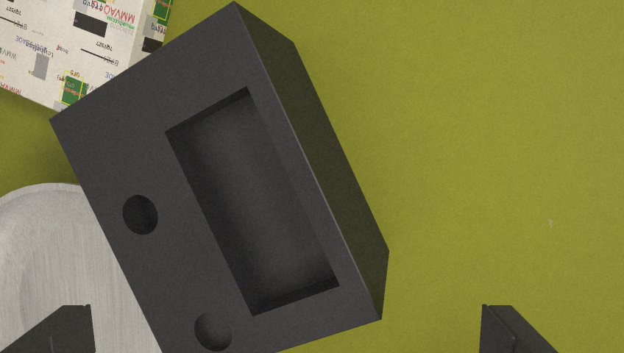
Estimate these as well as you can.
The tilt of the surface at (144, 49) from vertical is 0°.
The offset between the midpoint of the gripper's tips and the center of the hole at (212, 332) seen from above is 1.9 inches.
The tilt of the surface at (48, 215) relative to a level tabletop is 23°.
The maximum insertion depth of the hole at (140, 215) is 0.5 inches.
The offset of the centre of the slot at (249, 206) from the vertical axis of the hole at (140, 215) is 1.8 inches.
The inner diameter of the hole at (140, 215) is 0.6 inches.
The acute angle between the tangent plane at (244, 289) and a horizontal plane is 89°.
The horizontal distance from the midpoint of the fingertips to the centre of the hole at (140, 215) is 2.8 inches.
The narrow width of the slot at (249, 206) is 1.5 inches.
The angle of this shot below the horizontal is 74°.
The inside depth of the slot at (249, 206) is 0.5 inches.
